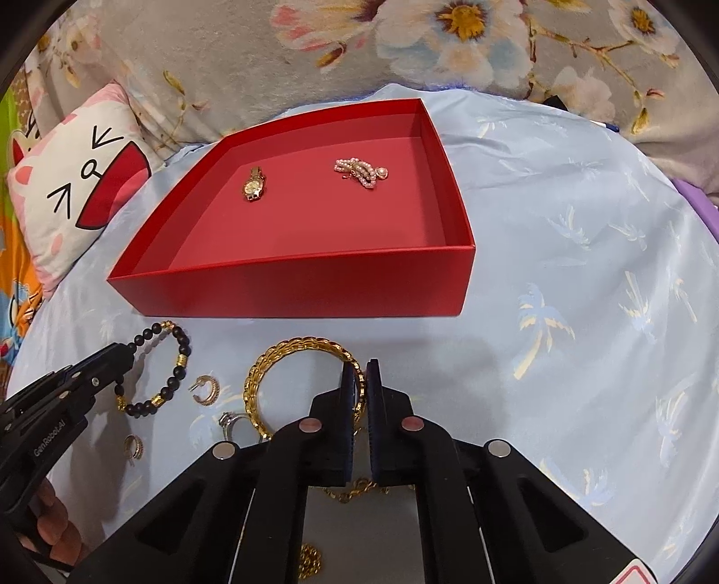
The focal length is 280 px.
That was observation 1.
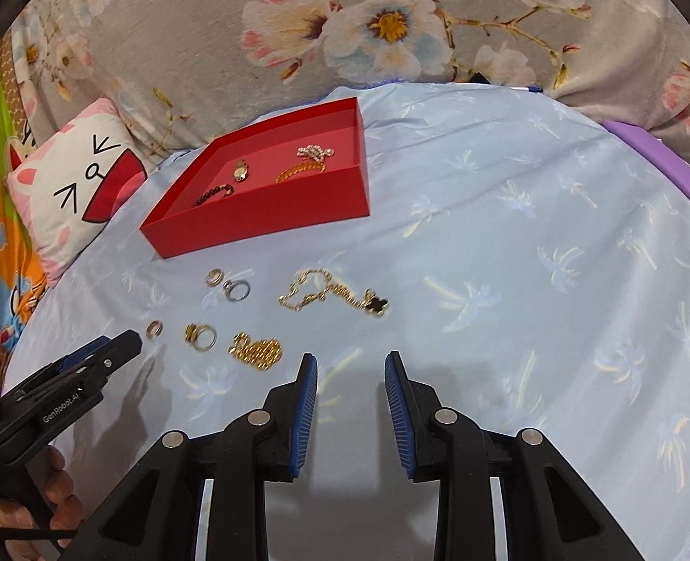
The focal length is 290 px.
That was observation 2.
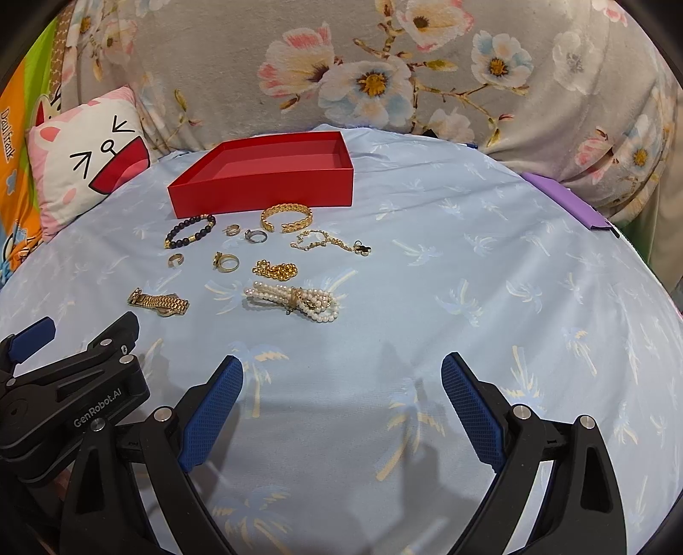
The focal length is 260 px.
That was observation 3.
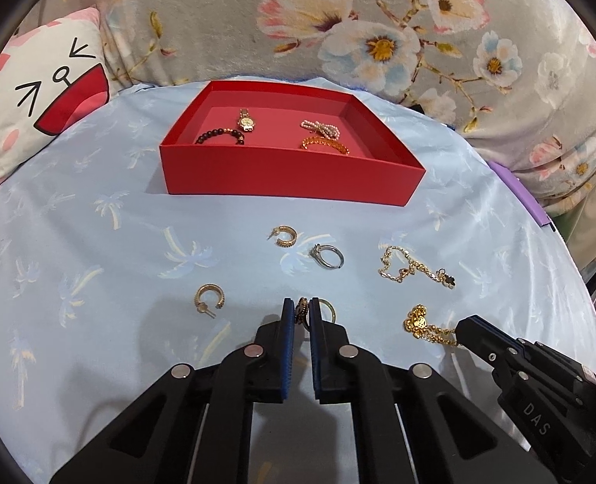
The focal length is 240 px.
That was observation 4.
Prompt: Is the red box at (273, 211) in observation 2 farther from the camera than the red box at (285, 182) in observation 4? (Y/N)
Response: Y

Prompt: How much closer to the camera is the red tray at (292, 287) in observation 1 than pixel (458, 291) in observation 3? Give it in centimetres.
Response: 7.9 centimetres

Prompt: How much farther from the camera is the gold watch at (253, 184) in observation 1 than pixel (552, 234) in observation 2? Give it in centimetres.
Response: 5.9 centimetres

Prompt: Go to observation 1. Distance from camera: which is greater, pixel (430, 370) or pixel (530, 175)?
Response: Pixel (530, 175)

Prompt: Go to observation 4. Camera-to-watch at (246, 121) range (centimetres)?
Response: 28.3 centimetres

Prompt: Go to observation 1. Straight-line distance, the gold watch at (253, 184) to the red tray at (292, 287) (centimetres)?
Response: 17.5 centimetres

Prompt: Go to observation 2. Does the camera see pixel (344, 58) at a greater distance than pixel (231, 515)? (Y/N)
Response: Y

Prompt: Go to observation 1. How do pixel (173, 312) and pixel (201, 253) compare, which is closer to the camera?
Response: Pixel (173, 312)

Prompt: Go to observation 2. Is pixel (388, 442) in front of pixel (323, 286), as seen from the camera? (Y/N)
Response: Y

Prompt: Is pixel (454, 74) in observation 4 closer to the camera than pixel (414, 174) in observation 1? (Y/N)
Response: N

